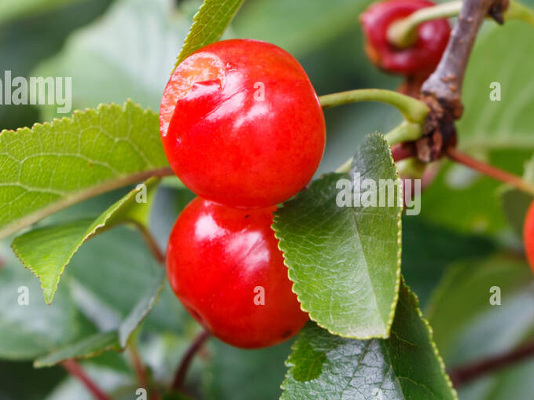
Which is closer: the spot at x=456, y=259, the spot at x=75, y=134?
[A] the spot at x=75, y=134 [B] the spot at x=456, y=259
A
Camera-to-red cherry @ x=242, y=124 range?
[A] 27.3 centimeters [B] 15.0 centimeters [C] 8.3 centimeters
B
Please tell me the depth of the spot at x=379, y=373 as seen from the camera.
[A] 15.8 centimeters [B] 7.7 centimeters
A
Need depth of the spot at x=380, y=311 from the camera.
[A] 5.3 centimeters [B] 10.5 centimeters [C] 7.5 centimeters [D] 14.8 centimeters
D
